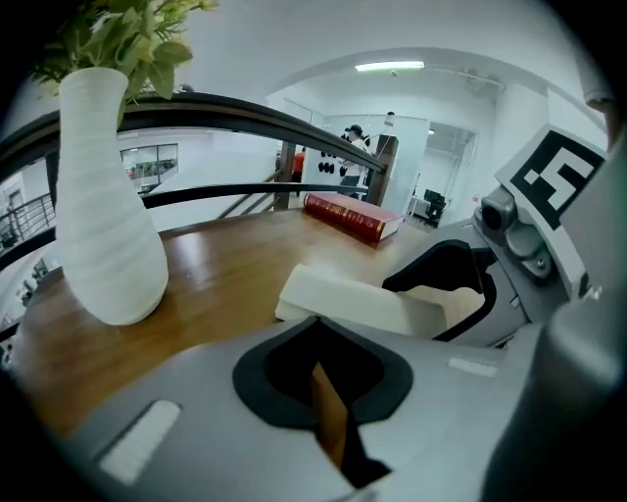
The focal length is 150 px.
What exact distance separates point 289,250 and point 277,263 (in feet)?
0.128

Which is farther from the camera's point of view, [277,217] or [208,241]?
[277,217]

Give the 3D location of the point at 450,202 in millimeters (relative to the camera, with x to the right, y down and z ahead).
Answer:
(4408, -1480, 3745)

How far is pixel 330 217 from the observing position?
0.392m

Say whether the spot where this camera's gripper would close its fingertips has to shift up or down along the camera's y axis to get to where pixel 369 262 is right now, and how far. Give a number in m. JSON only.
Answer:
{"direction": "up", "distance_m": 0.028}

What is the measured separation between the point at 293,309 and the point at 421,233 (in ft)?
1.728

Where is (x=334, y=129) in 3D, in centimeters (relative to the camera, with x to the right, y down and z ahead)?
(45.6, -284.7, 300.7)

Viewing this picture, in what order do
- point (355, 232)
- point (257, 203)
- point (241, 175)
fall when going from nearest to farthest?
1. point (355, 232)
2. point (241, 175)
3. point (257, 203)

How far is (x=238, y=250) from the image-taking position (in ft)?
0.675

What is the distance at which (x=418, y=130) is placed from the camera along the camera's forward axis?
205.8 cm

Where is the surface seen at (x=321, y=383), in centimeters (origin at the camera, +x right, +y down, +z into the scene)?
(0.5, 10.1, 8.7)

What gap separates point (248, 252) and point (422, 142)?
138.76 inches

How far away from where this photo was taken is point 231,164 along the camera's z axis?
60.52 inches

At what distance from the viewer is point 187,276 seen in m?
0.142

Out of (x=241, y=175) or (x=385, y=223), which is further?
(x=241, y=175)

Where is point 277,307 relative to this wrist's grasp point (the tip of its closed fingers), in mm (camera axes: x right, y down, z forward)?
(-43, 2, 20)

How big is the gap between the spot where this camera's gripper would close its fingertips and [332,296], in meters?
0.029

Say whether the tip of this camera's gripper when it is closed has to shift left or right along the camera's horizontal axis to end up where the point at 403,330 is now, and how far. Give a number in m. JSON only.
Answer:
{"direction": "right", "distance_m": 0.075}

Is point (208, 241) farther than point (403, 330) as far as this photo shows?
Yes

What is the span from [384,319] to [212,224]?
13.04 inches

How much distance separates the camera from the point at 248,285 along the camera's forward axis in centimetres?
15.3

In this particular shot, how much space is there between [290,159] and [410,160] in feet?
7.740

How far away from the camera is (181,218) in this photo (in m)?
1.301

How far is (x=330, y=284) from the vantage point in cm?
14.3

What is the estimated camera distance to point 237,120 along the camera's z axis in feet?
0.872

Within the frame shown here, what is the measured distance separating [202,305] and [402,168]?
3486 millimetres

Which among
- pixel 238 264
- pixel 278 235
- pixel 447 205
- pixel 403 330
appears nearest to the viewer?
pixel 403 330
